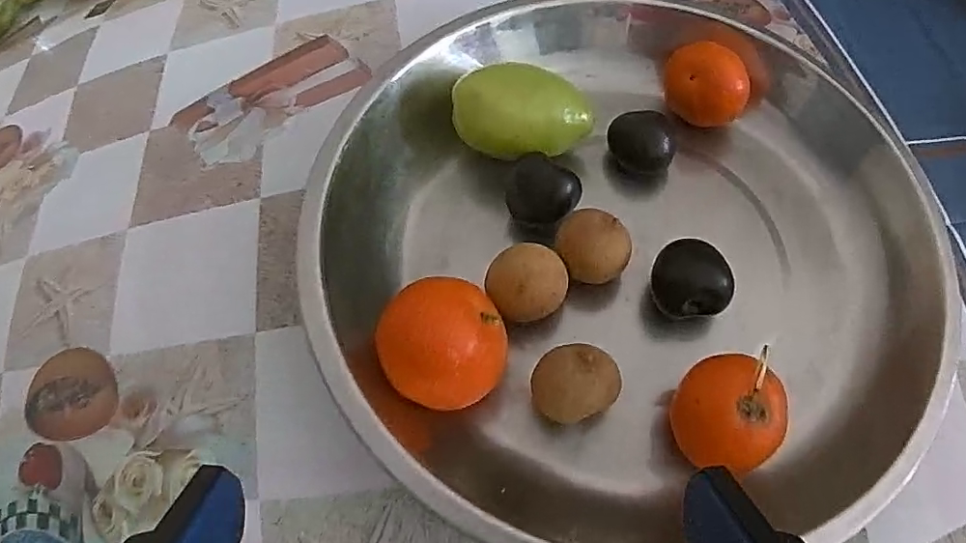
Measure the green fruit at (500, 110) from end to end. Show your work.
Actual size ≈ 5.1 cm
Edges: (452, 114), (589, 104)
Apparent size = sqrt((589 - 452)^2 + (114 - 104)^2) = 137 px
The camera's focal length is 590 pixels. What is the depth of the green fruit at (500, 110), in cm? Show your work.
Depth = focal length * actual size / apparent size = 590 * 5.1 / 137 = 22.0 cm
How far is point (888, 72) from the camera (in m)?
0.247
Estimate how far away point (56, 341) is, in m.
0.215
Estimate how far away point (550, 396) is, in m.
0.171
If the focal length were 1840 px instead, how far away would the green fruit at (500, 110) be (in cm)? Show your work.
Depth = focal length * actual size / apparent size = 1840 * 5.1 / 137 = 68.5 cm
